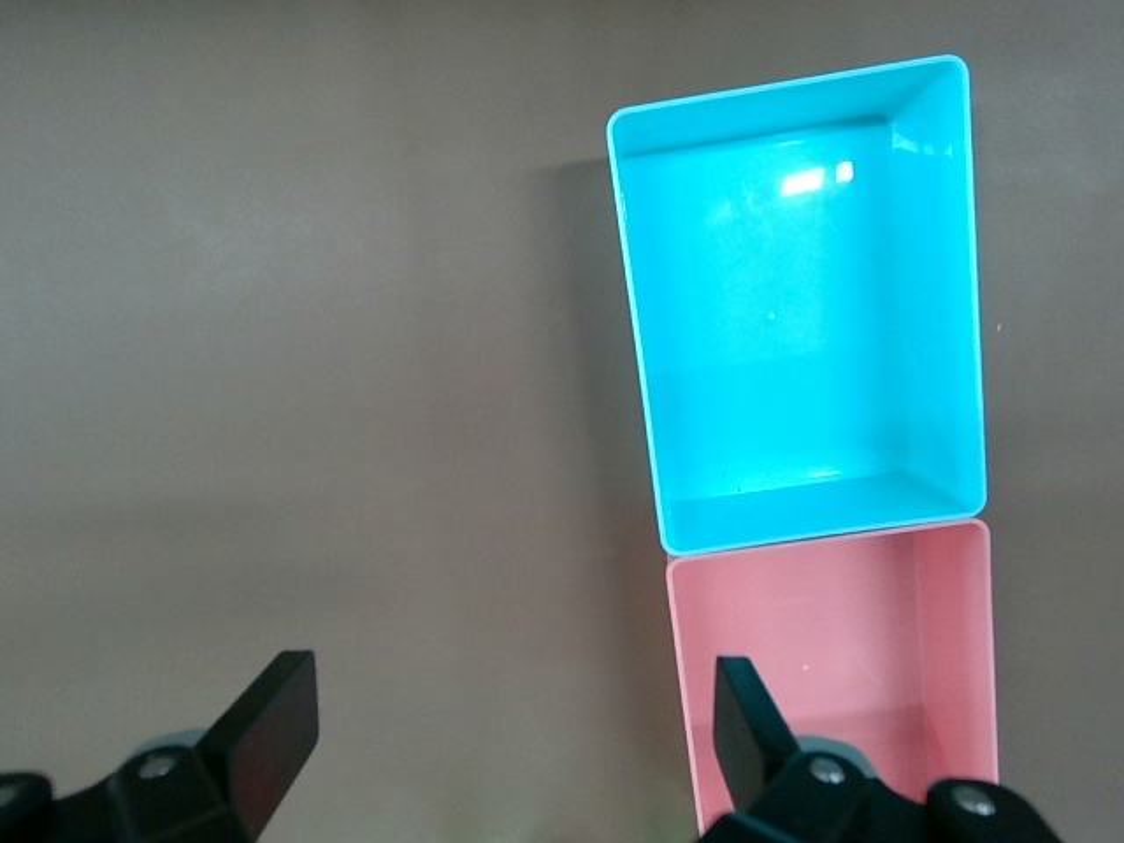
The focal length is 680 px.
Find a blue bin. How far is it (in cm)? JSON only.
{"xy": [798, 215], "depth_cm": 54.4}
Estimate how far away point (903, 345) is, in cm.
55.5
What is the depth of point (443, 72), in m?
0.528
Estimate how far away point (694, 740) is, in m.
0.598
